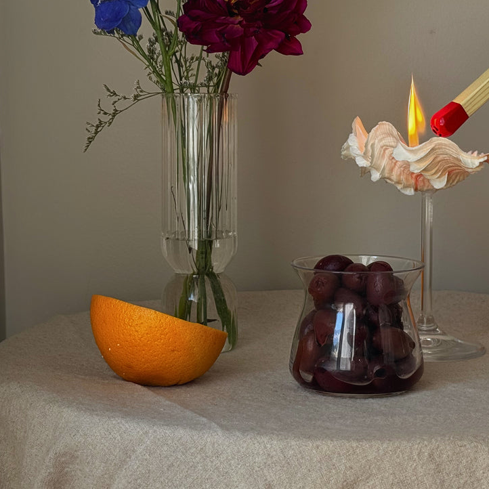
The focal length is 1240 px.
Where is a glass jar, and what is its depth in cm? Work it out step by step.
Position in the image: (356, 325)
Opposite edges: (356, 256), (356, 395)
Size in the image = 395 - 256 = 139 px
Actual size ≈ 8.3 cm
Depth = focal length · actual size / size in the image = 1240 · 8.3 / 139 = 74.0 cm
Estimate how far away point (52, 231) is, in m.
1.03
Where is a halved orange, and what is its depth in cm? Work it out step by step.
Position in the image: (152, 343)
Opposite edges: (90, 322), (213, 362)
Size in the image = √((213 - 90)² + (362 - 322)²) = 129 px
Actual size ≈ 7.8 cm
Depth = focal length · actual size / size in the image = 1240 · 7.8 / 129 = 75.0 cm
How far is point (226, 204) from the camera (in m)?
0.86
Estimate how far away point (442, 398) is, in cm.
73.6
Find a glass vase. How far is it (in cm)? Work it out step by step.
Position in the image: (200, 207)
Opposite edges: (196, 93), (224, 349)
Size in the image = √((224 - 196)² + (349 - 93)²) = 258 px
Actual size ≈ 17.6 cm
Depth = focal length · actual size / size in the image = 1240 · 17.6 / 258 = 84.6 cm
